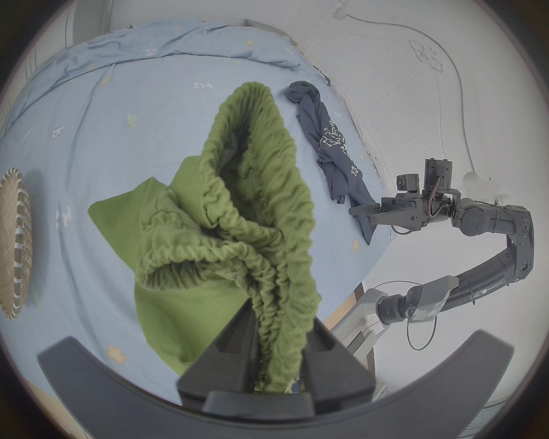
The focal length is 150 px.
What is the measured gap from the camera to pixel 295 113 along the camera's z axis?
1.394ft

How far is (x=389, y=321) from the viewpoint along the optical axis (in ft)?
1.019

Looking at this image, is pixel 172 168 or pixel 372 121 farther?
pixel 372 121

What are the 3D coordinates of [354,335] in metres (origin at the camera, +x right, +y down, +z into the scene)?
(0.217, 0.315, 0.307)

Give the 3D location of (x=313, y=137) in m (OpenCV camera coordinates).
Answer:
(0.125, -0.259, 0.423)

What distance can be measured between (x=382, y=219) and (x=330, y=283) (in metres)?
0.224

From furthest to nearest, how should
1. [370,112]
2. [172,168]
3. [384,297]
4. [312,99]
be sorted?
[370,112] → [312,99] → [384,297] → [172,168]

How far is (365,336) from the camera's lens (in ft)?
1.021

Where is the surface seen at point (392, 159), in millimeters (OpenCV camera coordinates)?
(581, -299, 577)

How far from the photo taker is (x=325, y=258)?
347 mm

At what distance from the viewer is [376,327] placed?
0.322 meters

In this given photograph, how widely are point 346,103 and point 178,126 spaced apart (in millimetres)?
881

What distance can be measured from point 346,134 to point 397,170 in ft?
1.010

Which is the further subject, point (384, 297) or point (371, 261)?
point (371, 261)

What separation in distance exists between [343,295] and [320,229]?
0.637 ft

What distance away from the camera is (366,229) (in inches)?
17.36

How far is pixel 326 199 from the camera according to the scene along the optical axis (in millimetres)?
393

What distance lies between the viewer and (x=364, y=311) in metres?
0.354

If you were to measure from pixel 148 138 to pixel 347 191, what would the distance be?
0.493 m

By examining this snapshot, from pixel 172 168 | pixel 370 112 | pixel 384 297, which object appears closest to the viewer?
pixel 172 168

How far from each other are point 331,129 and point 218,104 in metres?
0.338

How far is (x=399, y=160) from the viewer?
0.551 m

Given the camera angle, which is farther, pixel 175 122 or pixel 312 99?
pixel 312 99
